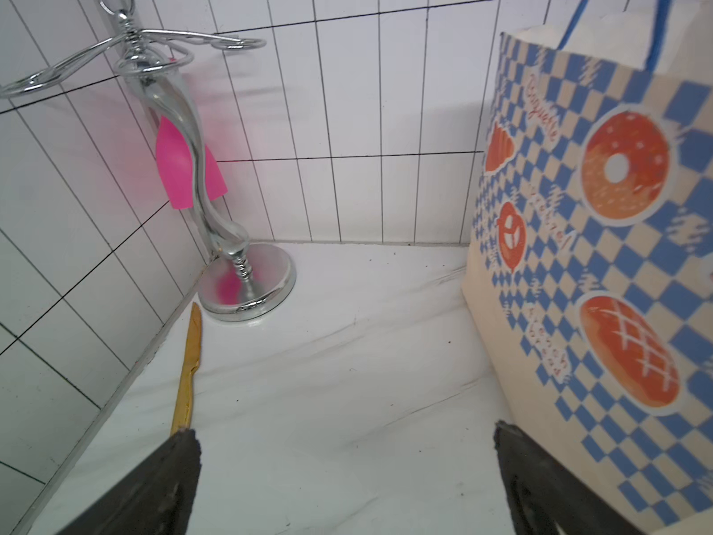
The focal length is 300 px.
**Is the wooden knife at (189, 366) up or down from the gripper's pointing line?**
The gripper should go down.

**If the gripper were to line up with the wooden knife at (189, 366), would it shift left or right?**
From what I can see, left.

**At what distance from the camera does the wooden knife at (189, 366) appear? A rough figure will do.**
Somewhere near 368 mm.

